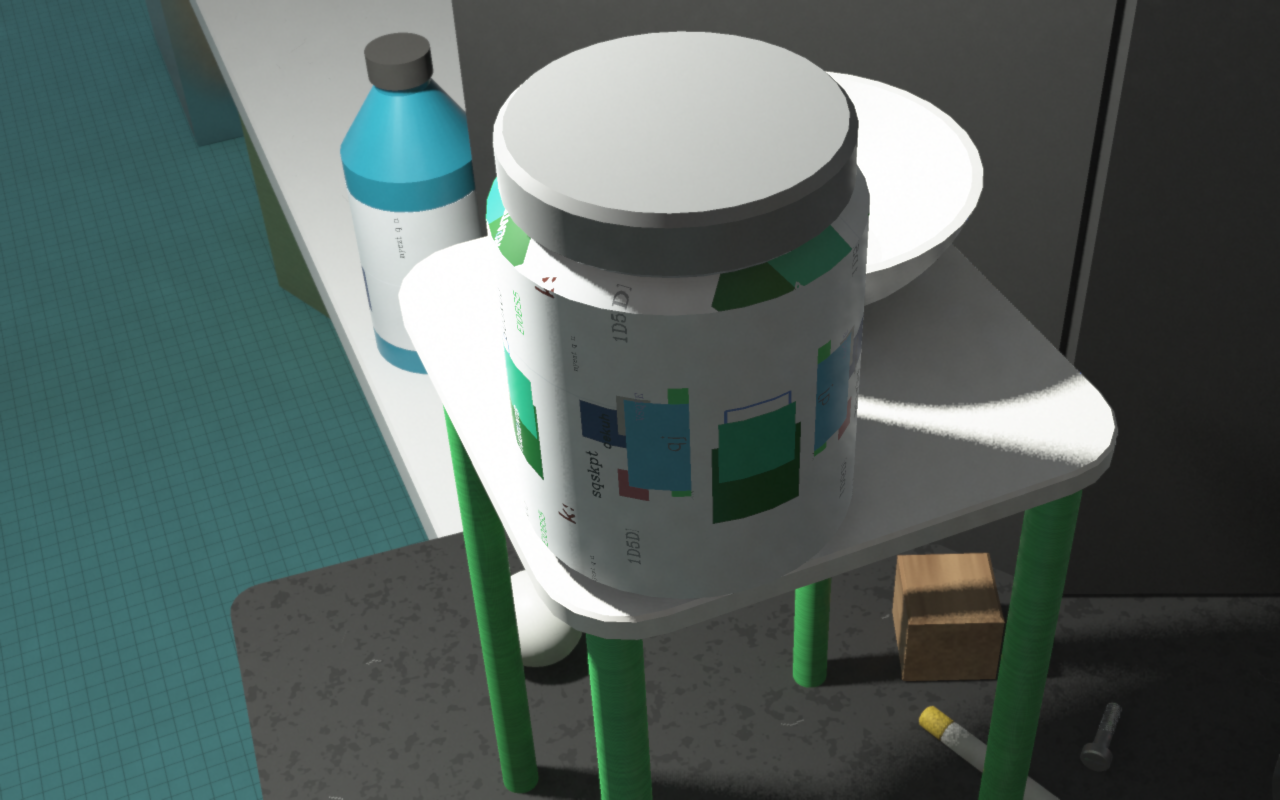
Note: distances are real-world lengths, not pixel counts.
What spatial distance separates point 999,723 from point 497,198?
243mm

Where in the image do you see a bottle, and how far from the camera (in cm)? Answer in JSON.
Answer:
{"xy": [405, 181], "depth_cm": 73.9}

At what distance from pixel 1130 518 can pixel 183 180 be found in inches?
80.73

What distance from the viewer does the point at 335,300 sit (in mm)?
866

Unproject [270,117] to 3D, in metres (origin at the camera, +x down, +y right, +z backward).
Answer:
(-0.178, -0.233, -1.014)

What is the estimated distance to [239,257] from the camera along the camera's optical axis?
2.29 m

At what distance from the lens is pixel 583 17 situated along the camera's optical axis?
2.142 ft

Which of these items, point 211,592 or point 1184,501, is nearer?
point 1184,501

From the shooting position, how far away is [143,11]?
288.6 centimetres

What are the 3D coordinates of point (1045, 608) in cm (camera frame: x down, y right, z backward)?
(5.7, 11.2, -44.4)

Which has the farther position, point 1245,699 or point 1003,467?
point 1245,699

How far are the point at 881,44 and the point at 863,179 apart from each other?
25.3cm

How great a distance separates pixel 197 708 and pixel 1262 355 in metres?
1.33

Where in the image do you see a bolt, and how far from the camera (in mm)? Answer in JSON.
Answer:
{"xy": [1099, 748], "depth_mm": 609}

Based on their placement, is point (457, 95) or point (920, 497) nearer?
point (920, 497)

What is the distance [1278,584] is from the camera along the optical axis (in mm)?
672

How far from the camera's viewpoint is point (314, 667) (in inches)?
26.39

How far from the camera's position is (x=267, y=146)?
3.241 ft

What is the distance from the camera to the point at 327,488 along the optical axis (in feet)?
6.31
